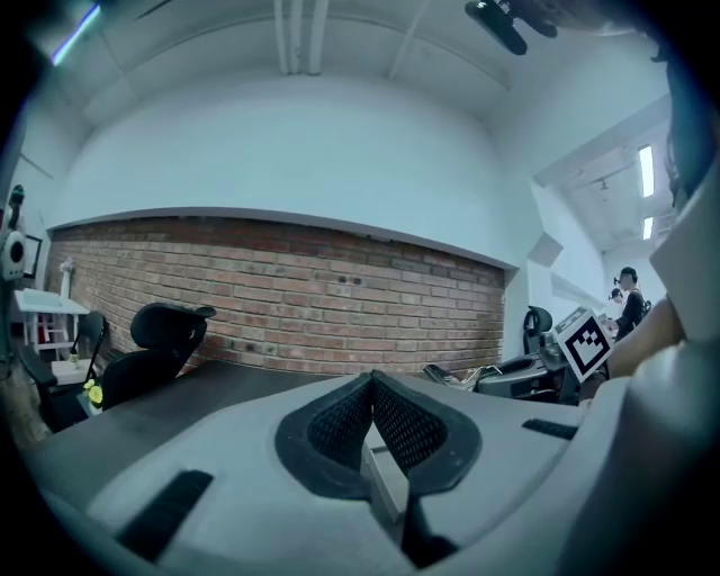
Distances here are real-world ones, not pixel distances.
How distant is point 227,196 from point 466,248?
44.89 inches

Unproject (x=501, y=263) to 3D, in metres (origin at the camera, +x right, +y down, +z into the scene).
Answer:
(0.845, -0.155, 0.891)

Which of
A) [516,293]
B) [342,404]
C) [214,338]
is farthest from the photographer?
[516,293]

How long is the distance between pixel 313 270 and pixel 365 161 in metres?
0.583

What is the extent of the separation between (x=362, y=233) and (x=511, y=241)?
99.7 cm

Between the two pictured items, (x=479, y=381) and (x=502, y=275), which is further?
(x=502, y=275)

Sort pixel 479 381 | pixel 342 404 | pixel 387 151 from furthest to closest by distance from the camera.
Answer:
pixel 387 151
pixel 479 381
pixel 342 404

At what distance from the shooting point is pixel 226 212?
22.84 inches

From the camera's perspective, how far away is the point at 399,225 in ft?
2.333

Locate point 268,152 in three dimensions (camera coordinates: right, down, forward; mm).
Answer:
(-454, -640, 608)

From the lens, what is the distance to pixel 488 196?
903 mm

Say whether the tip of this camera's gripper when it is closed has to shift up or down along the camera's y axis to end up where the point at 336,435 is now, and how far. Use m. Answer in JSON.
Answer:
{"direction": "down", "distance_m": 0.017}

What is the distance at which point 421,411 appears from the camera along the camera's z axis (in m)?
0.061

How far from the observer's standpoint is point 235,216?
0.620 metres

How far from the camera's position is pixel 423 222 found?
742 millimetres

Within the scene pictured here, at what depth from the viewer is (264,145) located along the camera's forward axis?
60.6cm

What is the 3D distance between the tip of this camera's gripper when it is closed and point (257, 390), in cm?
57.7

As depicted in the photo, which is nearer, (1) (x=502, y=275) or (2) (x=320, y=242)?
(2) (x=320, y=242)

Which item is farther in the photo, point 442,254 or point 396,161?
point 442,254

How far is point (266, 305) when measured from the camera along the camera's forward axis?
67.5 centimetres

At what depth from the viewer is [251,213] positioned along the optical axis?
1.982ft

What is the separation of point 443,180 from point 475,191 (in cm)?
25.3

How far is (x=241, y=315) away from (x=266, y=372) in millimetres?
269

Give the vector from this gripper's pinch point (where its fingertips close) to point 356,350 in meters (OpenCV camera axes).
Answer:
(-0.049, 0.226, 0.631)

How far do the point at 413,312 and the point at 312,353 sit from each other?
0.516 meters

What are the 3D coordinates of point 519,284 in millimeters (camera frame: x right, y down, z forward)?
(1015, -30, 899)

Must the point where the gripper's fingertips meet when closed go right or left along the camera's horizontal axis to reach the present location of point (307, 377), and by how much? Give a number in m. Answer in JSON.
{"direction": "left", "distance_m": 0.245}
